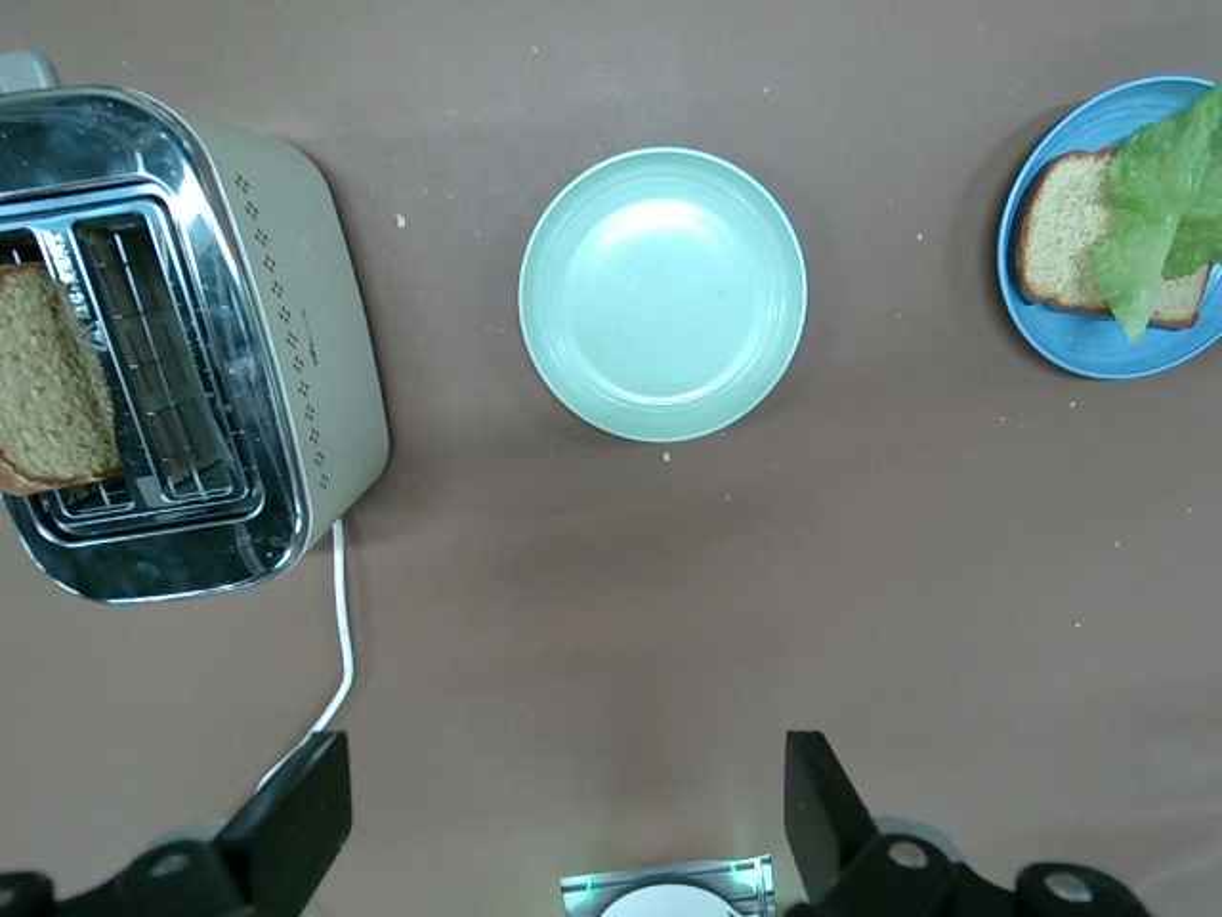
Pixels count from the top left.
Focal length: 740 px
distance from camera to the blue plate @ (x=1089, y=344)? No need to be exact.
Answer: approximately 536 millimetres
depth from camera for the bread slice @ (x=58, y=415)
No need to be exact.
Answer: approximately 357 millimetres
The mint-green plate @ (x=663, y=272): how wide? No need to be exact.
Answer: approximately 198 millimetres
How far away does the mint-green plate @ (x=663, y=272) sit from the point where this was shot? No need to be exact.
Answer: approximately 521 millimetres
